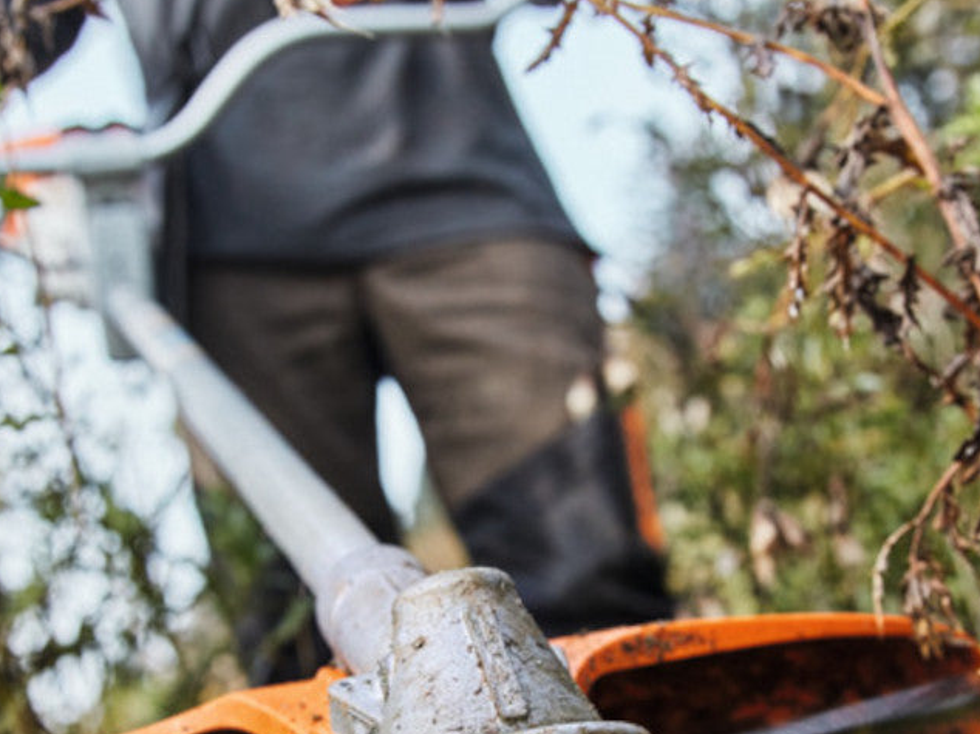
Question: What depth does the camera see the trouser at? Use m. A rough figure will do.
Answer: 1.9 m or so.

